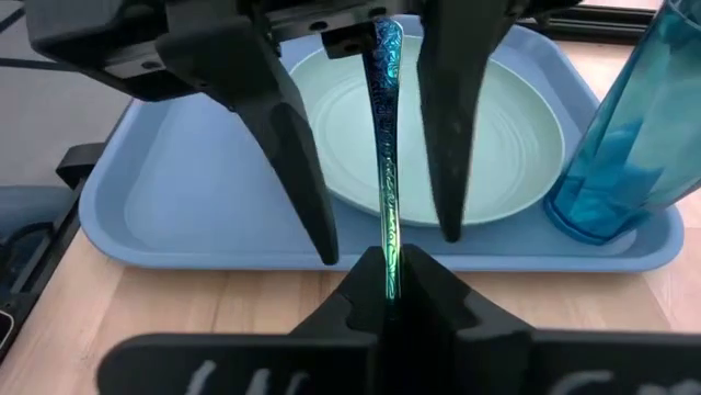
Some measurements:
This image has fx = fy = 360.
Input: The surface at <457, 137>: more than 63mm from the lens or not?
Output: Yes
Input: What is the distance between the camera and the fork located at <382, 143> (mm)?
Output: That's 113mm.
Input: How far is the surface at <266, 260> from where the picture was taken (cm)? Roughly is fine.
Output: Looks like 22cm.
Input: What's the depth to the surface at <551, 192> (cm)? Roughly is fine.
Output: Maybe 28cm.
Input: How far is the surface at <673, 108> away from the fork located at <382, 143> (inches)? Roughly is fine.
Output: ~7in
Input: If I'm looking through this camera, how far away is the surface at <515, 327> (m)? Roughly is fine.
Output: Estimated at 0.06m.
